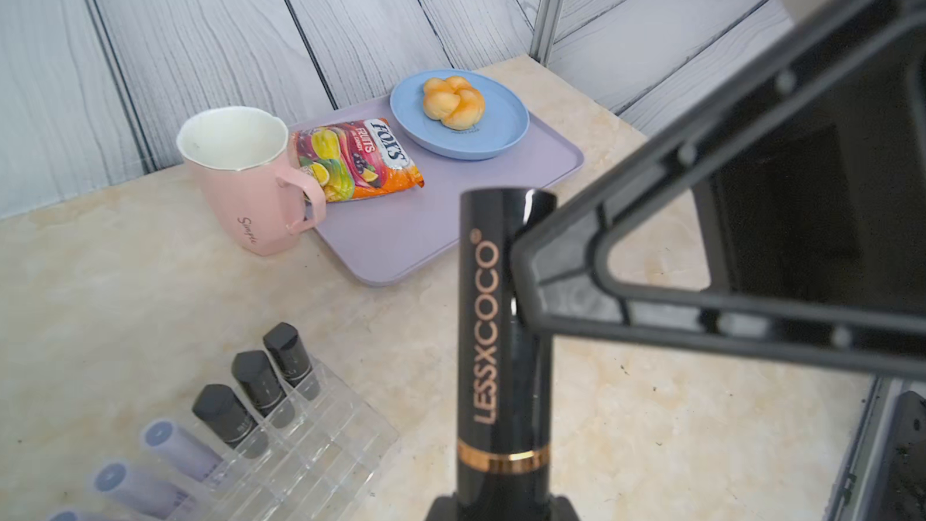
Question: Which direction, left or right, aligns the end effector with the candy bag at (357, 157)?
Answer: left

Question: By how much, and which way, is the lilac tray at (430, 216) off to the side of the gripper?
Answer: left by 6.7 cm

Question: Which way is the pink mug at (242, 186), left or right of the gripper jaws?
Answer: left

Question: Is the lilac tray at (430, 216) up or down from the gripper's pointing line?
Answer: down

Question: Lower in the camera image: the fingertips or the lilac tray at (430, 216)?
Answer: the fingertips

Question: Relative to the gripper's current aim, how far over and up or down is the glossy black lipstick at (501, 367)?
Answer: right by 0.2 cm, up by 4.1 cm

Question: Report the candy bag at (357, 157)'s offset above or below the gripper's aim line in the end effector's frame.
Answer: up by 0.7 cm

